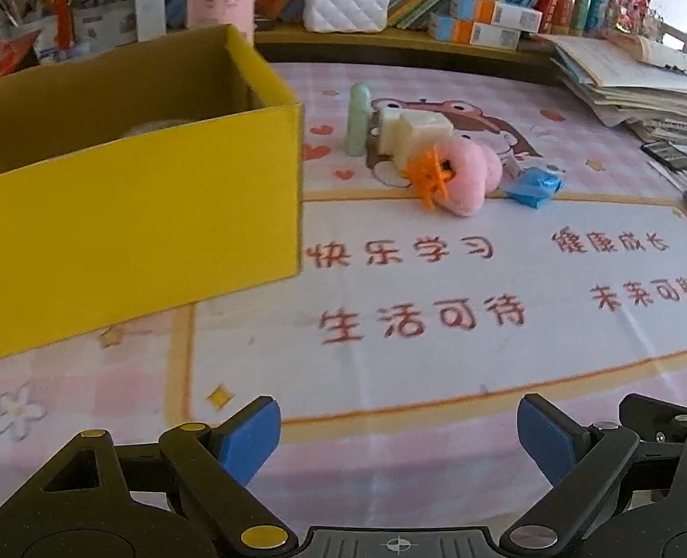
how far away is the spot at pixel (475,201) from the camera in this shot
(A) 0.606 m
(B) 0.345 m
(B)
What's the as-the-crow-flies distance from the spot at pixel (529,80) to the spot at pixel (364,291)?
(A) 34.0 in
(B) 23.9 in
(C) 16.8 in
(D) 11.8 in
(B)
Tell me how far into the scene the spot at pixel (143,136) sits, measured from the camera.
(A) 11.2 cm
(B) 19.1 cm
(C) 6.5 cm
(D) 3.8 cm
(B)
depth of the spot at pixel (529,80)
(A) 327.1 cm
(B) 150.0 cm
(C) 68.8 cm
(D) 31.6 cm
(C)
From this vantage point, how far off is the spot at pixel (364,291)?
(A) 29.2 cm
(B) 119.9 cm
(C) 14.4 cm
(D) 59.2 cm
(A)
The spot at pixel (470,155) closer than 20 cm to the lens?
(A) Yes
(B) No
(B)
